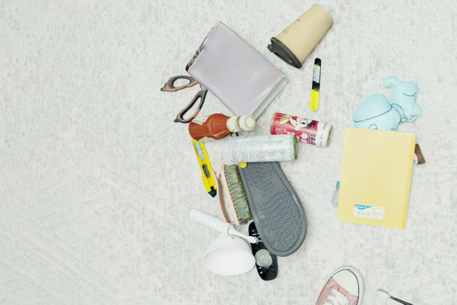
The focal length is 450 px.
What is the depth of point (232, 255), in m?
0.981
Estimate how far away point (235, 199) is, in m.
0.997
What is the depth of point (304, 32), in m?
0.951
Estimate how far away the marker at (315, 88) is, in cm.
101.4
